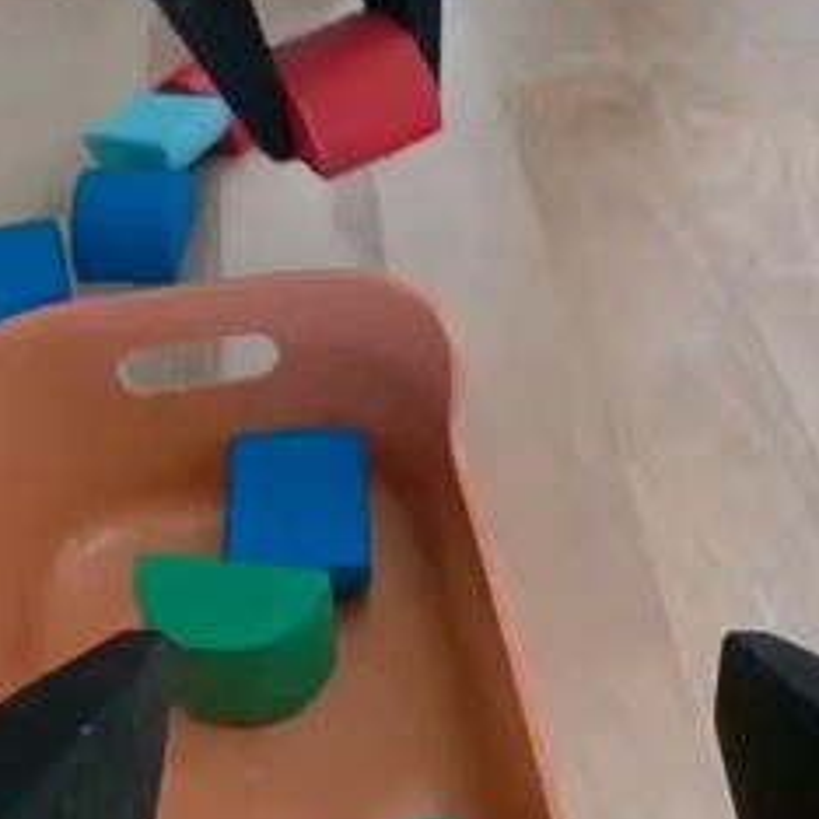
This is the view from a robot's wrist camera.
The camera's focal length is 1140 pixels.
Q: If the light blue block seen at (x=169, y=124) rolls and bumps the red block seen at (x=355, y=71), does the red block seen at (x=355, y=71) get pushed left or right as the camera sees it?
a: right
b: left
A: a
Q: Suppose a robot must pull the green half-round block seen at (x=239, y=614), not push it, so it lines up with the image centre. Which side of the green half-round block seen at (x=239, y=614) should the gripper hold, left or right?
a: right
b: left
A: a
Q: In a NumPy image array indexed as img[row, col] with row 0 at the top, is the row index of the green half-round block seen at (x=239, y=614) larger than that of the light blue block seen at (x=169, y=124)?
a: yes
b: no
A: a
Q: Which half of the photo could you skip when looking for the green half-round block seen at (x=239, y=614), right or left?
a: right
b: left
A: a
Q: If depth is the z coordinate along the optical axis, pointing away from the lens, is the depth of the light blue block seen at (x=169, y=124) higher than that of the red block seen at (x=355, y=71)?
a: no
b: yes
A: b
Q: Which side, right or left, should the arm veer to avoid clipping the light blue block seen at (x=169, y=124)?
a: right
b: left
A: a
